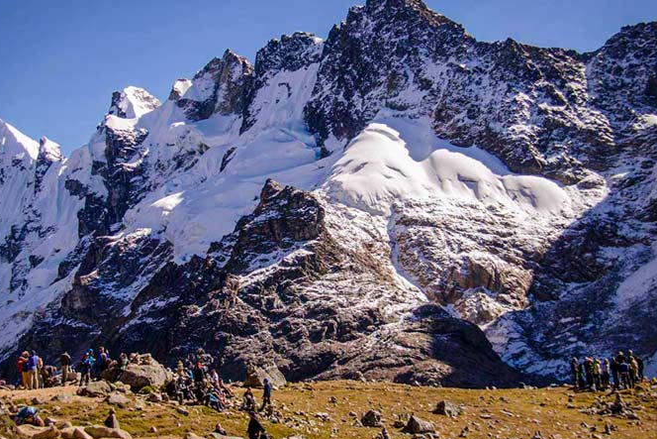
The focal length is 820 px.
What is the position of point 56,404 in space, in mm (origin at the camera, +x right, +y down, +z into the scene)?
(-12129, 8267, 36120)

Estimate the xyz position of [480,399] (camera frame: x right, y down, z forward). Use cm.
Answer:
(1097, 1301, 5883)

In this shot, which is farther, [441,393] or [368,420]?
[441,393]

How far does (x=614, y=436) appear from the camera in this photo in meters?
46.0

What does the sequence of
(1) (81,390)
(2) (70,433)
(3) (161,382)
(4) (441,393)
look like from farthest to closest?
1. (4) (441,393)
2. (3) (161,382)
3. (1) (81,390)
4. (2) (70,433)

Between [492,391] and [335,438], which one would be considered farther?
[492,391]

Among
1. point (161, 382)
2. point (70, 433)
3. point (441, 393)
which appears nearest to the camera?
point (70, 433)

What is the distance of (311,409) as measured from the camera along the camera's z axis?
48.8 m

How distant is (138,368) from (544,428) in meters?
24.3

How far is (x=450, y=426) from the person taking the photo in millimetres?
47351

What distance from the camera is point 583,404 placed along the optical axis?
5523 cm

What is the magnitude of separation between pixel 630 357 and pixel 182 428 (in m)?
39.1

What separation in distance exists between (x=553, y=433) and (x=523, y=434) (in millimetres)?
1713

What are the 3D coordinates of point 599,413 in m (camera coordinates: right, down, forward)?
(17.26, 12.38, 52.05)

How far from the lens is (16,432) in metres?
26.2

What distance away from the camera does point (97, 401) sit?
3757cm

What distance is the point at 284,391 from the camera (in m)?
57.0

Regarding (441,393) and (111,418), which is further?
(441,393)

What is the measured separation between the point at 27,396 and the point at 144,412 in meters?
6.28

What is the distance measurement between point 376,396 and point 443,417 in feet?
25.0

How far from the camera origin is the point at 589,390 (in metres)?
60.4

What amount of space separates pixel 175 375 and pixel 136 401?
10893 millimetres

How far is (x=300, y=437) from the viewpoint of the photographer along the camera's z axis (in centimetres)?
3332
